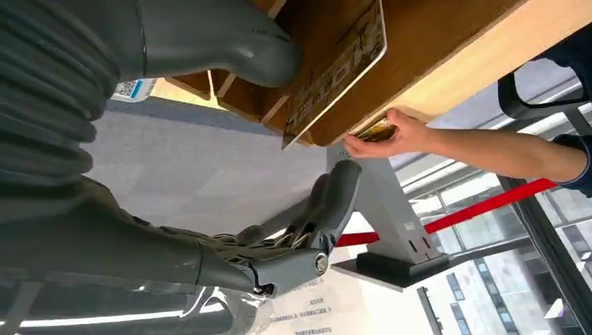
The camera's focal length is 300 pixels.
range to the surface at 345,77: 10 centimeters
the surface at 479,114 distance from viewpoint: 260 centimeters
3D distance between the surface at 345,77 and the surface at 179,145: 189 centimeters
which nearer the surface at 246,169 vs the surface at 102,142: the surface at 102,142
sensor-to-surface at 403,266 distance: 103 centimeters
the surface at 559,81 depth (from camera): 236 centimeters
